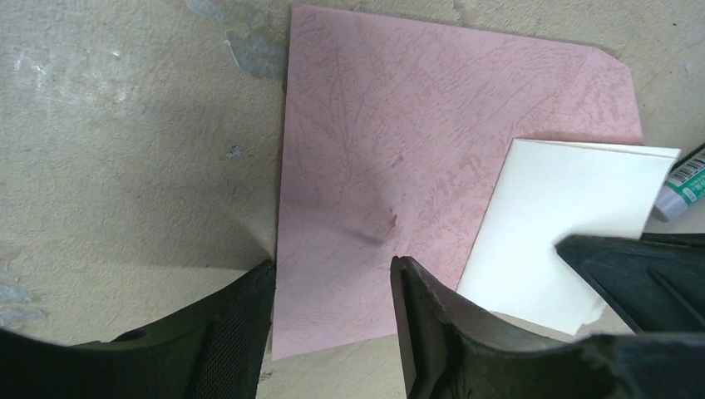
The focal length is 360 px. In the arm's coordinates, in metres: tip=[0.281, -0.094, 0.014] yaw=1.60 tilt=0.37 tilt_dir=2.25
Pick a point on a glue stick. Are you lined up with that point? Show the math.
Glue stick: at (683, 186)
Where the gripper would land: (335, 251)
Gap right in the picture ≈ 0.183 m
Gap up in the picture ≈ 0.009 m
Picture right, in the arm's axes = (cos(yaw), sin(yaw)) = (cos(1.60), sin(1.60)) = (-0.029, 1.000)
Picture up, in the arm's axes = (-sin(yaw), cos(yaw)) = (-1.000, -0.029)
Move = gap right × picture right + gap up × picture up = 0.183 × (-0.029, 1.000) + 0.009 × (-1.000, -0.029) = (-0.014, 0.183) m
New position = tip + move = (0.281, -0.094) + (-0.014, 0.183) = (0.267, 0.089) m
Distance to move = √((-0.014)² + 0.183²) = 0.184 m
Lined up (within 0.02 m)? 0.184 ≥ 0.02, so no
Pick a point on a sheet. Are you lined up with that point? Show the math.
Sheet: at (576, 189)
Where the gripper would land: (335, 251)
Gap right in the picture ≈ 0.110 m
Gap up in the picture ≈ 0.019 m
Picture right, in the arm's axes = (cos(yaw), sin(yaw)) = (cos(1.60), sin(1.60)) = (-0.029, 1.000)
Picture up, in the arm's axes = (-sin(yaw), cos(yaw)) = (-1.000, -0.029)
Move = gap right × picture right + gap up × picture up = 0.110 × (-0.029, 1.000) + 0.019 × (-1.000, -0.029) = (-0.022, 0.109) m
New position = tip + move = (0.281, -0.094) + (-0.022, 0.109) = (0.259, 0.015) m
Distance to move = √((-0.022)² + 0.109²) = 0.111 m
Lined up (within 0.02 m)? 0.111 ≥ 0.02, so no
